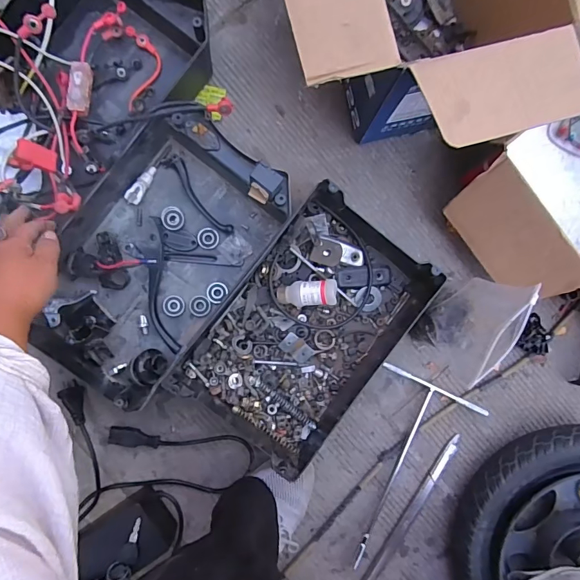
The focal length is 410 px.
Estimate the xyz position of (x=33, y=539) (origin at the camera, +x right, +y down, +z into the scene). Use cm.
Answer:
(-13.5, 13.2, 21.8)

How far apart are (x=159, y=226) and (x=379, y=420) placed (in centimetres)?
42.5

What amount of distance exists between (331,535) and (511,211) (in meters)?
0.520

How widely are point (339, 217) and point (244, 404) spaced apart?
291 mm

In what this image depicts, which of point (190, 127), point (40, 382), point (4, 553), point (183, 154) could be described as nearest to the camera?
point (4, 553)

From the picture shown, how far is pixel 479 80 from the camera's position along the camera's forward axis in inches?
15.96

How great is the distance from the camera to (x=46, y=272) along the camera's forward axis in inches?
16.58

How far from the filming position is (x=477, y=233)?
553 millimetres

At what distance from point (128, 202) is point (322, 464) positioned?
0.467 m

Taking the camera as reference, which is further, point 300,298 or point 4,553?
point 300,298

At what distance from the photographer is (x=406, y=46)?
1.866ft

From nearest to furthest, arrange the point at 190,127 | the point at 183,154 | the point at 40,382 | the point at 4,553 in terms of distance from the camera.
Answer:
1. the point at 4,553
2. the point at 40,382
3. the point at 190,127
4. the point at 183,154

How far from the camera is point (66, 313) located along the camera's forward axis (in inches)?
22.76

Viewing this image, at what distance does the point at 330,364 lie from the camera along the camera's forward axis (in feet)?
1.951

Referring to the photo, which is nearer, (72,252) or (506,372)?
(72,252)

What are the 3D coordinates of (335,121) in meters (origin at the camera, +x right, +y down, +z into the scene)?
(0.069, -0.251, 0.618)

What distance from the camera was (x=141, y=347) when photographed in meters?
0.592

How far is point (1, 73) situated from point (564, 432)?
2.841 feet

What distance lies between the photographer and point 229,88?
2.006 feet

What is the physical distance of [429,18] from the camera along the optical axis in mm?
596

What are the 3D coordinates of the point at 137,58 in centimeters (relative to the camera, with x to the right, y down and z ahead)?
(-21.4, -32.6, 59.3)

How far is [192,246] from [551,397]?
0.589 m

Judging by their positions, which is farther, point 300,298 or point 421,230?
point 421,230
